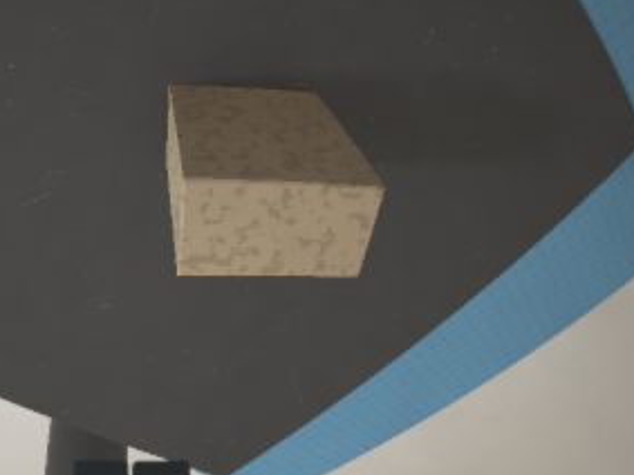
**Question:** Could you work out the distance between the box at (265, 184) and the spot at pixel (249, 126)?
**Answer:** Estimated: 4.0 cm.

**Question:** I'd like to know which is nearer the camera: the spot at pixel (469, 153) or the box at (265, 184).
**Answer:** The box at (265, 184) is in front.

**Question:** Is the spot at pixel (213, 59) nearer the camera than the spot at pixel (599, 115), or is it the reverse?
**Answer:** That would be the spot at pixel (213, 59).

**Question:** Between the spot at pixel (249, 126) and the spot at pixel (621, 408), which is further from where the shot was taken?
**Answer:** The spot at pixel (621, 408) is farther.

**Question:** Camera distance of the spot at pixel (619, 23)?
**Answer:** 25.2 cm from the camera.

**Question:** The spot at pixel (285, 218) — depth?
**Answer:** Looks like 16.8 cm.

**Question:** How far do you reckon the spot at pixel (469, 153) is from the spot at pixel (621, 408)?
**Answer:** About 256.3 cm.

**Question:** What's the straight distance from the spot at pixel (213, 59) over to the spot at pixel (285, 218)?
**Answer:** roughly 8.6 cm

